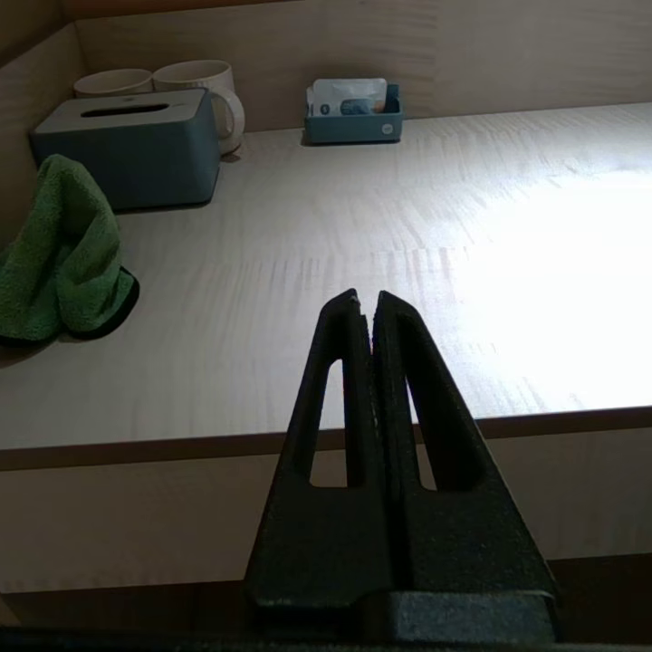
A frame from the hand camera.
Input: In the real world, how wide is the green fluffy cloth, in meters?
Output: Approx. 0.096 m.
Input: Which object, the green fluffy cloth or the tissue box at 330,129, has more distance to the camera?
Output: The tissue box.
